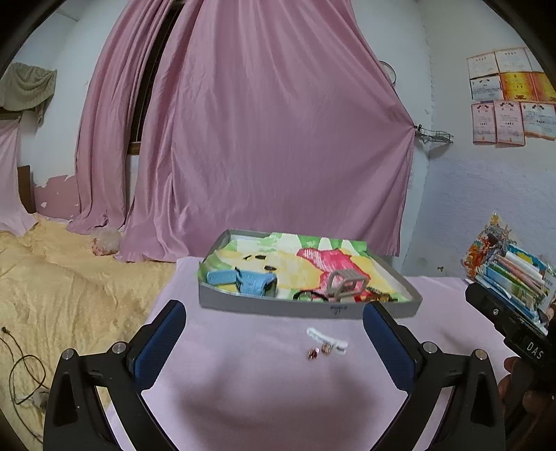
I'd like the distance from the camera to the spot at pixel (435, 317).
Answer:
Somewhere near 288 mm.
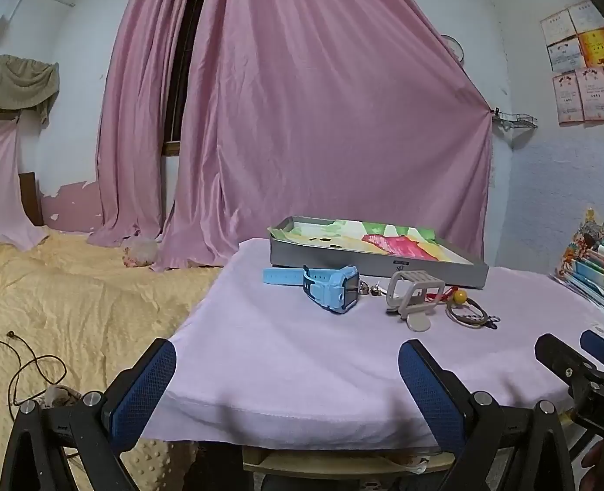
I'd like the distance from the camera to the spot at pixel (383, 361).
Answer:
Somewhere near 189 mm.
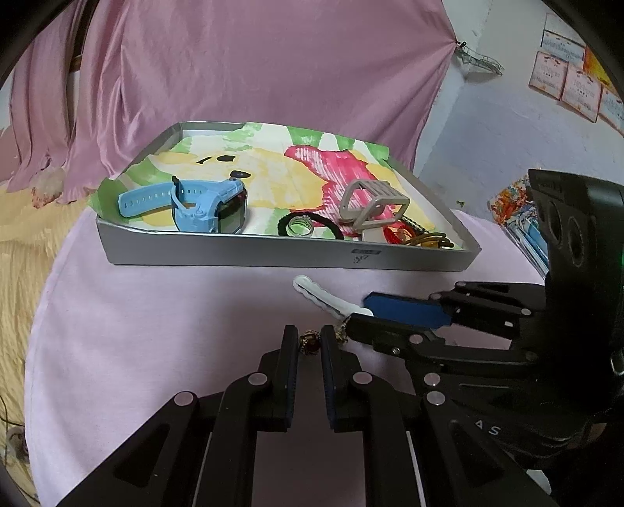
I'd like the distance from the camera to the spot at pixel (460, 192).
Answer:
Somewhere near 1056 mm.
